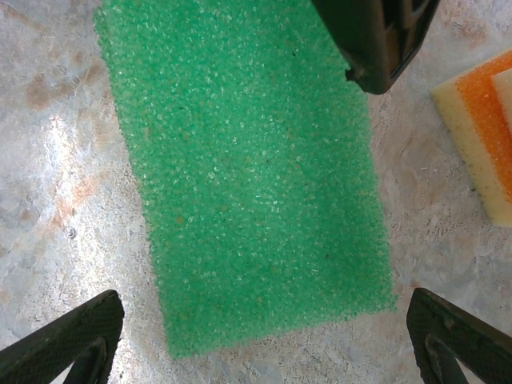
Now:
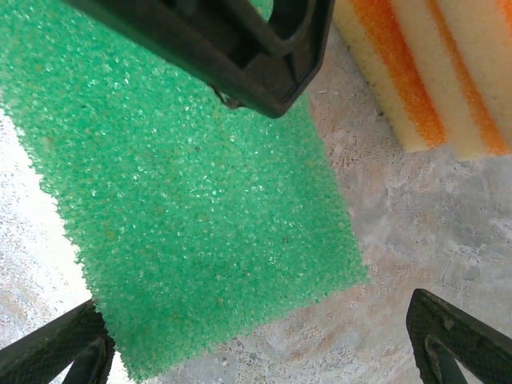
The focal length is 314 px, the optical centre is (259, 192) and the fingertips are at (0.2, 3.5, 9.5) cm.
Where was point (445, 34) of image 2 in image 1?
out of view
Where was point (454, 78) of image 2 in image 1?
out of view
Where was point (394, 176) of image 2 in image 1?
[482, 246]
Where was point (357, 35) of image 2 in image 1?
[462, 124]
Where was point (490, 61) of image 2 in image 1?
out of view
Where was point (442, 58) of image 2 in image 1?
out of view
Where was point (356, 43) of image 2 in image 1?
[459, 130]
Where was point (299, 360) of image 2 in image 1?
out of view
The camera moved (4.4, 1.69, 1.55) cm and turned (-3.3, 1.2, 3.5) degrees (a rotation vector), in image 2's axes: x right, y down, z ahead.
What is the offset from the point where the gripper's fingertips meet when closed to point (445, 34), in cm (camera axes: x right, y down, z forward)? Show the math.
Match in image 1: out of view, so can't triangulate
Estimated depth: about 8.6 cm
Right of the camera = (x - centre x) * depth / focal length = (445 - 259) * 8.6 / 314 = 5.1 cm
Down from the camera = (y - centre y) * depth / focal length = (34 - 192) * 8.6 / 314 = -4.3 cm
From the fingertips = (right, down, depth) - fingertips = (5.1, -4.3, 8.6) - (0.2, 3.5, 9.5) = (4.9, -7.8, -0.9) cm
Is that point where the fingertips would close? no
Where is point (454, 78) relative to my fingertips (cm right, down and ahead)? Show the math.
Match in image 1: out of view, so can't triangulate
Estimated depth: about 9.1 cm
Right of the camera = (x - centre x) * depth / focal length = (454 - 259) * 9.1 / 314 = 5.7 cm
Down from the camera = (y - centre y) * depth / focal length = (78 - 192) * 9.1 / 314 = -3.3 cm
From the fingertips = (right, down, depth) - fingertips = (5.7, -3.3, 9.1) - (0.2, 3.5, 9.5) = (5.5, -6.8, -0.4) cm
Is that point where the fingertips would close? no
